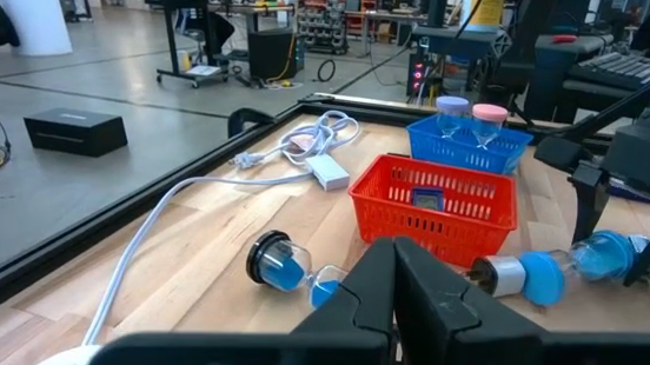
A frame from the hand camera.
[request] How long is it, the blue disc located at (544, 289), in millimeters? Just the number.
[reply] 44
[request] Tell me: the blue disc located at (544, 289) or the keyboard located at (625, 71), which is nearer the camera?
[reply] blue disc
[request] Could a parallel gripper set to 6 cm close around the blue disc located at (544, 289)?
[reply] Yes.
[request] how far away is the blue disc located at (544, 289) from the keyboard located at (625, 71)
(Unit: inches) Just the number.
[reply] 32.3
